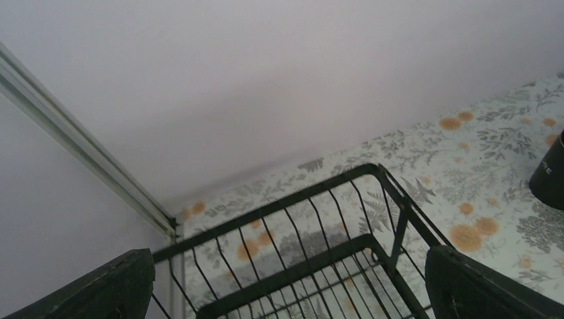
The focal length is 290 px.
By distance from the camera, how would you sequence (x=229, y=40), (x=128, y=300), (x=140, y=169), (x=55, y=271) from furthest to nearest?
(x=140, y=169) → (x=229, y=40) → (x=55, y=271) → (x=128, y=300)

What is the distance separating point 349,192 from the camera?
1.848 feet

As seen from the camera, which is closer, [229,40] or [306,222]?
[229,40]

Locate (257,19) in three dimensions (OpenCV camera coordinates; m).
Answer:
(-0.034, -0.198, 0.406)

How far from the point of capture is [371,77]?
1.720 feet

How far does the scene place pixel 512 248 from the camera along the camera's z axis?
433mm

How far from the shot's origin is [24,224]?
320 mm

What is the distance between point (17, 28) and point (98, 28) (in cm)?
8.5

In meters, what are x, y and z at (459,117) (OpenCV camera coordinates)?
(0.383, -0.091, 0.624)

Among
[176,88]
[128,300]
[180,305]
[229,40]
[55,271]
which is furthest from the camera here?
[180,305]

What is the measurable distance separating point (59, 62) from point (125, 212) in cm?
26.6

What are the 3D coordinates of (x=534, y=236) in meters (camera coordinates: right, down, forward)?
(0.383, 0.118, 0.437)

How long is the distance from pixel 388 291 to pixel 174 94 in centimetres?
44.6

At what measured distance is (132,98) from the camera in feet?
1.44

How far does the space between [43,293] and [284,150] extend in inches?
16.63

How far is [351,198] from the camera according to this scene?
553 millimetres

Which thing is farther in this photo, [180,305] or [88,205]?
[180,305]

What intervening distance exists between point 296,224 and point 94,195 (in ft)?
1.12

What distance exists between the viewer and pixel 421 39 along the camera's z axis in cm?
49.5

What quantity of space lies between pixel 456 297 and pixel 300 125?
1.625ft

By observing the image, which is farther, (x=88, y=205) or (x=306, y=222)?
(x=306, y=222)

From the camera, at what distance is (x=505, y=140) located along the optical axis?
558 millimetres

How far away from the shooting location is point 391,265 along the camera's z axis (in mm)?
377
